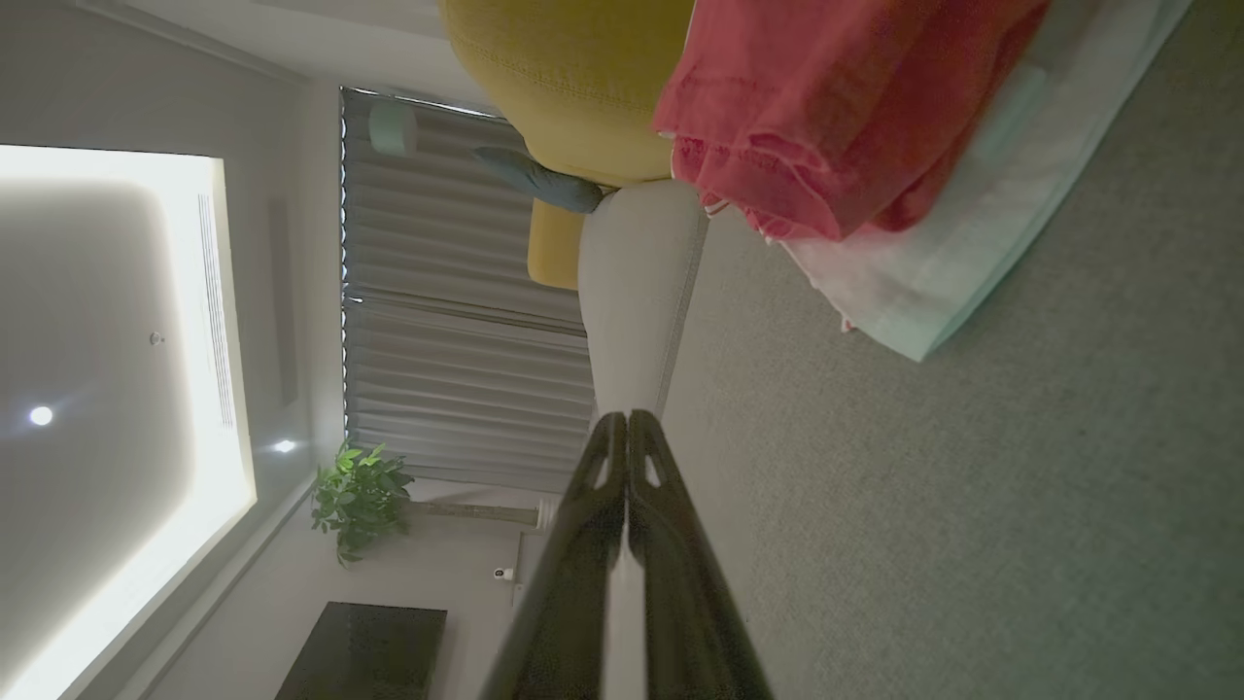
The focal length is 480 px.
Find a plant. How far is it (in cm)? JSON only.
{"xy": [361, 492], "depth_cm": 337.7}
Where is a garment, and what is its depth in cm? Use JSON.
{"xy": [827, 95], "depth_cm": 10.7}
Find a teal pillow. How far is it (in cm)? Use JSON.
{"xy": [571, 192], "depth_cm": 179.2}
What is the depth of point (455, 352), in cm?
397.0
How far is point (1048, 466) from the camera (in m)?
0.12
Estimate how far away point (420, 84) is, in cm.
260.7
